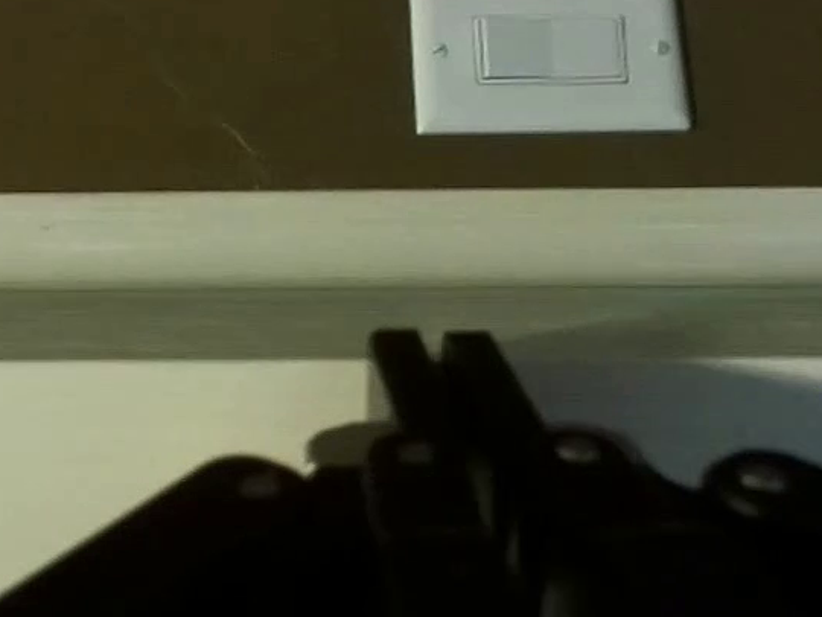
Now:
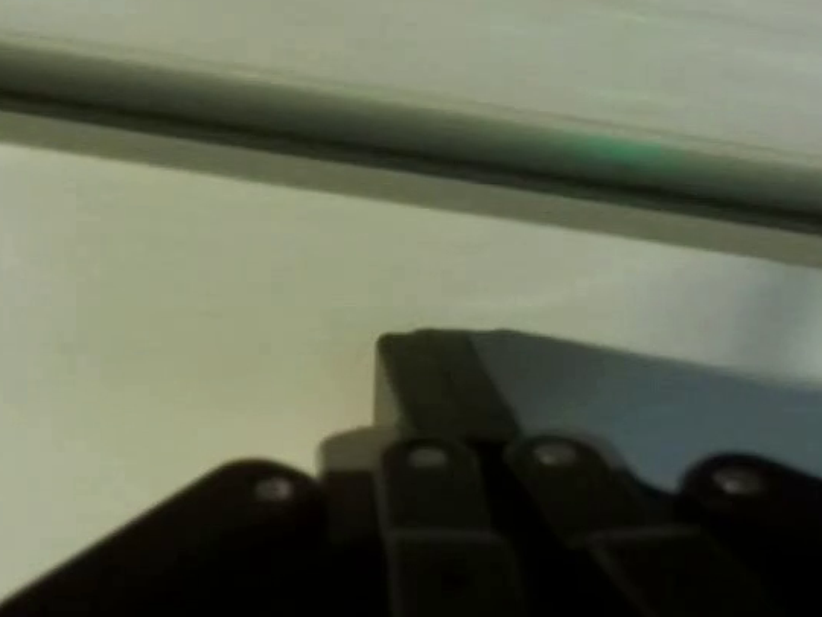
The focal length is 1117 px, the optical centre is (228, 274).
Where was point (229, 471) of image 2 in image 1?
on the gripper
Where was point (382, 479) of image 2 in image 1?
on the gripper
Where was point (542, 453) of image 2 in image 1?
on the gripper
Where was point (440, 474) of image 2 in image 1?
on the gripper
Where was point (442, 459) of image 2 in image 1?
on the gripper
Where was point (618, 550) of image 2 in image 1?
on the gripper
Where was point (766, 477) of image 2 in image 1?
on the gripper
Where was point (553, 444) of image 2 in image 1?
on the gripper
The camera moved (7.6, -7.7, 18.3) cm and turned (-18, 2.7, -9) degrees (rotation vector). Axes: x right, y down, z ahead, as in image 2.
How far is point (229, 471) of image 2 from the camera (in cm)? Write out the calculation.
In image 1: it moves with the camera, so can't triangulate
Estimated depth: about 12.4 cm
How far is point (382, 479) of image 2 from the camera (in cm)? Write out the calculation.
In image 1: it moves with the camera, so can't triangulate
Estimated depth: about 12.5 cm
